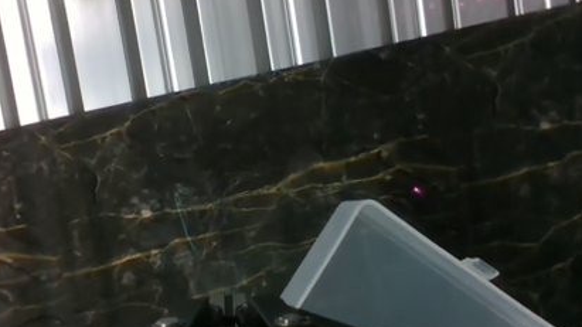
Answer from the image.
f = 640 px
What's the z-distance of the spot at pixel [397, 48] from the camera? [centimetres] 40.4 centimetres
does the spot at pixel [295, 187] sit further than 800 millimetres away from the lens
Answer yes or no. no
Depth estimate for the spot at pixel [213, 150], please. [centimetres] 39.9 centimetres
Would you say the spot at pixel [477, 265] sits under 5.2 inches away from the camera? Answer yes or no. no
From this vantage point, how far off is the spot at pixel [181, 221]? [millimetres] 402 millimetres
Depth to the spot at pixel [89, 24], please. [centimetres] 38.2 centimetres
